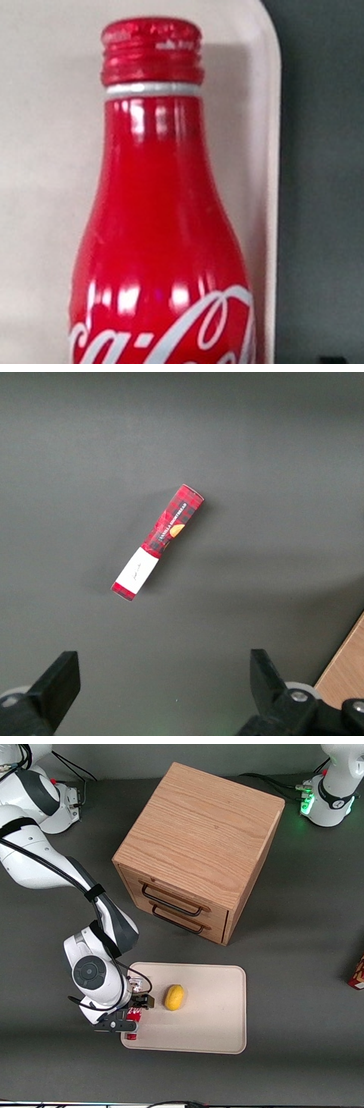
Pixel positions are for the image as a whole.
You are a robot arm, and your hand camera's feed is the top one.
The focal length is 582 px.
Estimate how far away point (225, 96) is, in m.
0.192
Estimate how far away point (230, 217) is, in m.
0.192
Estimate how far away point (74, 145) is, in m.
0.195
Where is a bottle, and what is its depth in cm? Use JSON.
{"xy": [161, 304], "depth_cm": 14.2}
